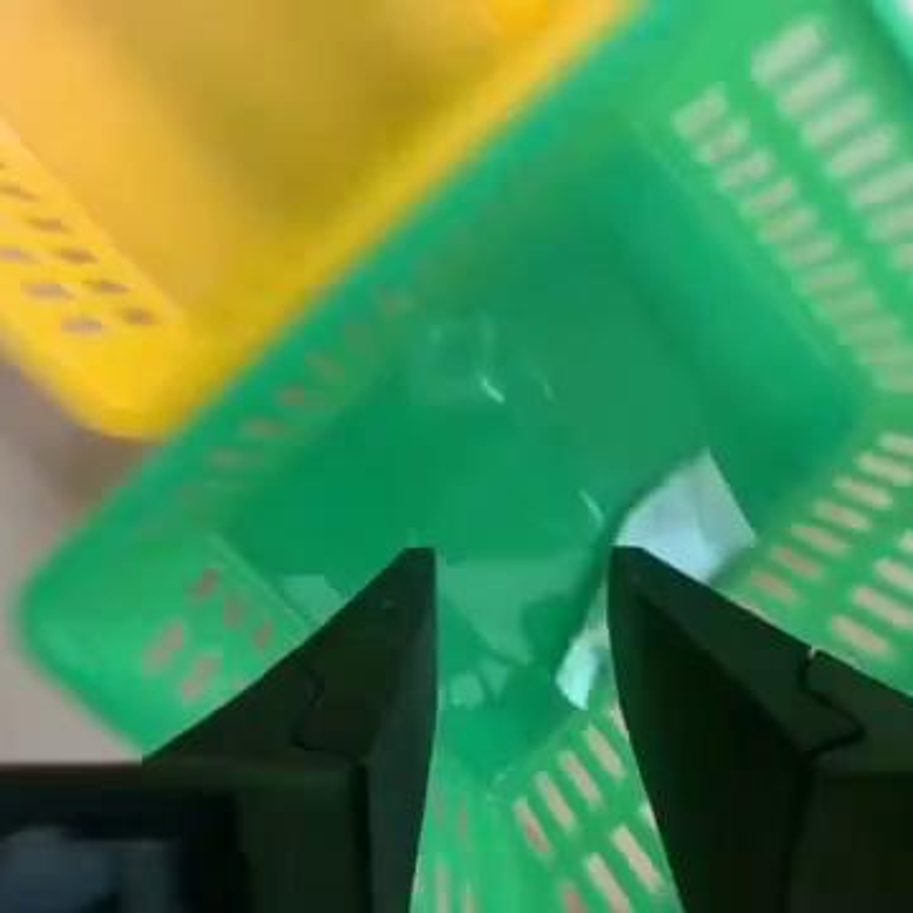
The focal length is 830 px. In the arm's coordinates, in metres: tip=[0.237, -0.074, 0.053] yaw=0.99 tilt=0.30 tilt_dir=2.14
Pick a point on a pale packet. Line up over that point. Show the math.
Pale packet: pixel (686, 538)
Spot straight below the gripper: (476, 512)
Gap right in the image: about 0.046 m
Gap up in the image: about -0.007 m
Image right, in the arm's axes = (cos(yaw), sin(yaw)) = (cos(0.99), sin(0.99)) = (0.549, 0.836)
Image up, in the arm's axes = (-sin(yaw), cos(yaw)) = (-0.836, 0.549)
Move = gap right * image right + gap up * image up = 0.046 * (0.549, 0.836) + (-0.007) * (-0.836, 0.549) = (0.031, 0.035) m
Target = tip + move = (0.237, -0.074) + (0.031, 0.035) = (0.268, -0.039) m
Distance to move = sqrt(0.031^2 + 0.035^2) = 0.047 m
Lined up before moving (within 0.02 m)? 0.047 >= 0.02, so no
